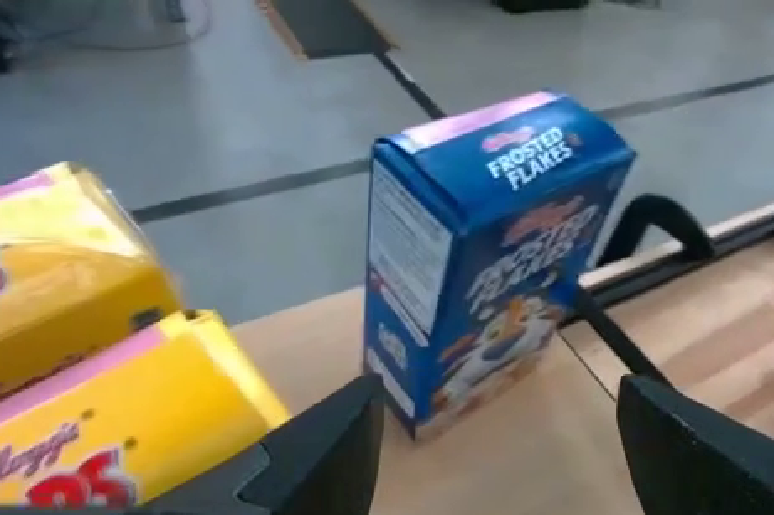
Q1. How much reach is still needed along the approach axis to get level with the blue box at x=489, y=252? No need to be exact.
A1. about 5 centimeters

